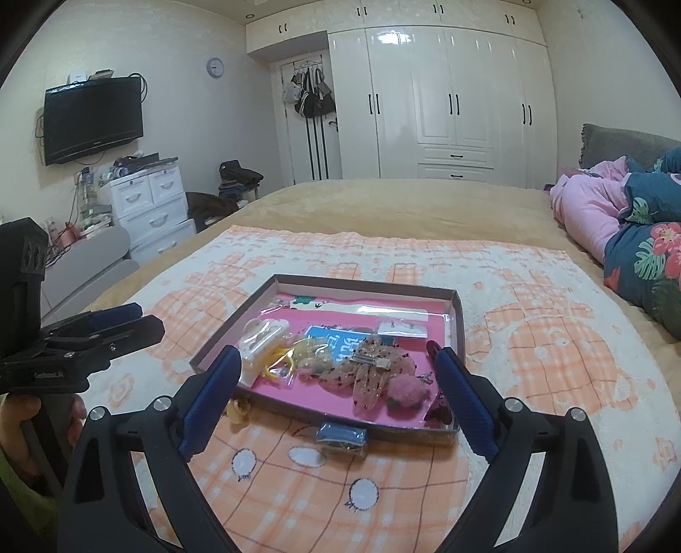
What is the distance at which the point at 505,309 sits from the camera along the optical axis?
1.144 ft

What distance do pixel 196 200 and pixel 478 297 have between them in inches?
71.24

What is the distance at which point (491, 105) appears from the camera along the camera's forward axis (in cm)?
179.4

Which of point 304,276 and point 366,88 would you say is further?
point 366,88

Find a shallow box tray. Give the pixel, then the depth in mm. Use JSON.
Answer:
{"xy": [366, 283], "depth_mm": 404}

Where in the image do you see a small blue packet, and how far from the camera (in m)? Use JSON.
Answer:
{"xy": [343, 436], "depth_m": 0.197}

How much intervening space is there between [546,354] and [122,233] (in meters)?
1.65

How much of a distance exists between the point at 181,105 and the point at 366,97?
1.75m

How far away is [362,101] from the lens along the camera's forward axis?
2.17 meters

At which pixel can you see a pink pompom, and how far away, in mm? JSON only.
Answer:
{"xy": [404, 398], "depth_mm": 226}

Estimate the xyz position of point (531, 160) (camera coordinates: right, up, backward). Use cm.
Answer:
(197.5, 122.1, -190.6)

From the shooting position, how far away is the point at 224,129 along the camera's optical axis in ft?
7.00

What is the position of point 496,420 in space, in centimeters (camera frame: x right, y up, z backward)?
(5.1, -4.5, -6.3)

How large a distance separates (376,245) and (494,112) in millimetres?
2452

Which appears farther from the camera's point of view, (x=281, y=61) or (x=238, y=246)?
(x=281, y=61)

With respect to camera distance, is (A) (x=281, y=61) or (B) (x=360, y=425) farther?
(A) (x=281, y=61)

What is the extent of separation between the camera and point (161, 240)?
1.33 m

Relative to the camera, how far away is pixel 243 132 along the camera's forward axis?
241.5cm

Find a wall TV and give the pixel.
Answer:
(94, 119)

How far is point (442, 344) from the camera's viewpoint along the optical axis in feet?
1.03

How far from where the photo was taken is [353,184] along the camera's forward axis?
150.9cm
